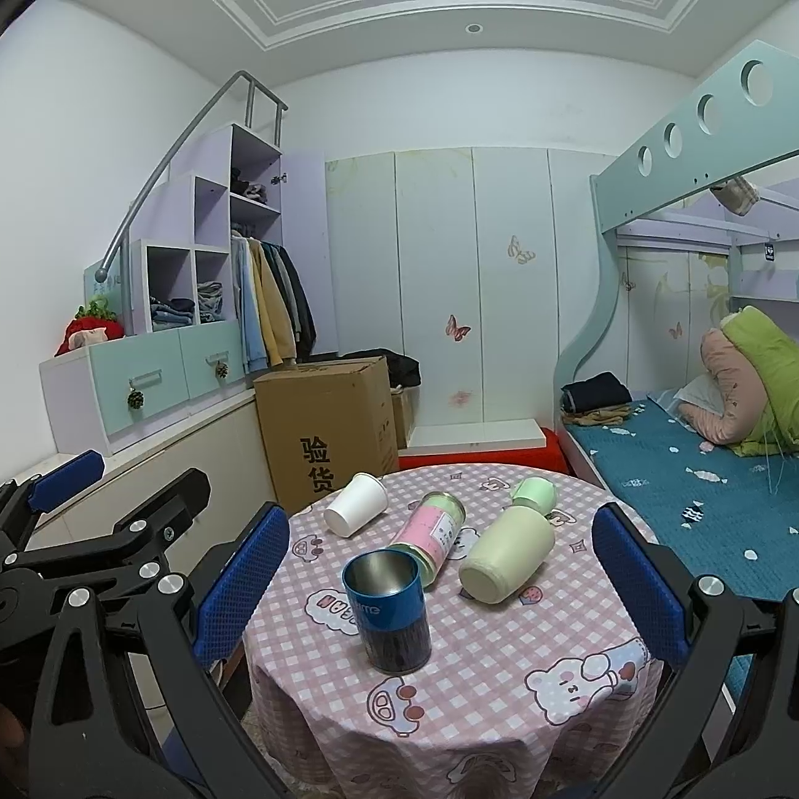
### What camera-frame translation would place the pink checked cloth seen at (499,645) exactly where the white paper cup seen at (354,511) is (left/right, up/down, forward/back)? I need it in inches.
left by 7.0 inches / up by 3.1 inches / forward by 8.2 inches

### In the picture, is the blue tin cup seen at (388,610) further left or further right than the pale green bottle?
left

### width of the white paper cup seen at (354,511) less than 1.1 inches? Answer yes or no.
no

### In this photo, which way must the pink checked cloth seen at (499,645) travel vertically to reach the cardboard box seen at (331,423): up or down?
up

### Looking at this image, is the cardboard box seen at (331,423) placed to the right or the left of the pink checked cloth seen at (499,645)?
left

### Compared with the cardboard box seen at (331,423), is the pink checked cloth seen at (499,645) closer to the camera or farther from it?
closer

